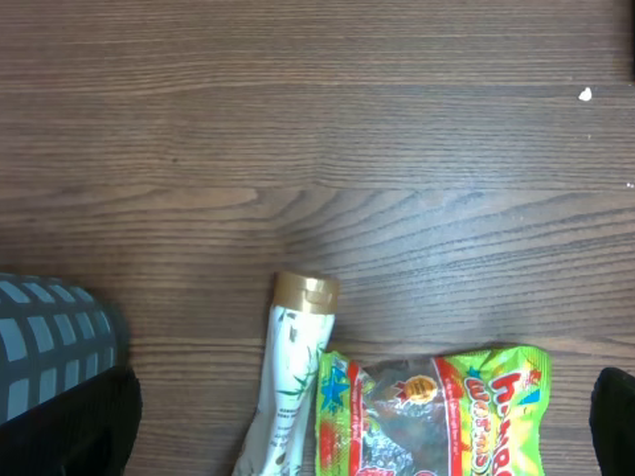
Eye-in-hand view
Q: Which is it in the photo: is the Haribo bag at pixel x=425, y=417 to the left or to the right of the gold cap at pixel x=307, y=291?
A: right
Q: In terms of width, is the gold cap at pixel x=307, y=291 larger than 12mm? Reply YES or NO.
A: YES
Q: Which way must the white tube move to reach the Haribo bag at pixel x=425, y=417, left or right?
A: right
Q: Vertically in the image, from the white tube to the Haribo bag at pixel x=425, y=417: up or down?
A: down
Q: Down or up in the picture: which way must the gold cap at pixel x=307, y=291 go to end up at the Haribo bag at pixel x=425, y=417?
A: down
